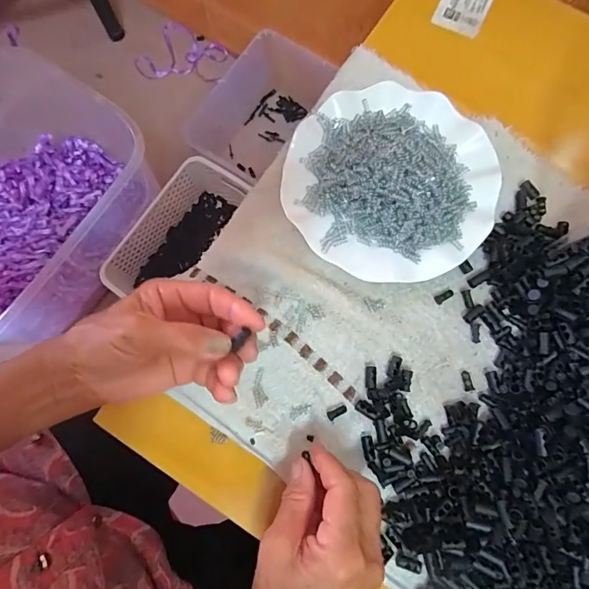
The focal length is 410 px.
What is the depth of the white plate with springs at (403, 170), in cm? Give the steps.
Edges: (280, 181), (502, 181)
Physical span ≈ 19.3 cm
Span in pixels = 502 - 280 = 222 px
Depth = focal length · physical span / span in pixels = 410 · 19.3 / 222 = 35.6 cm
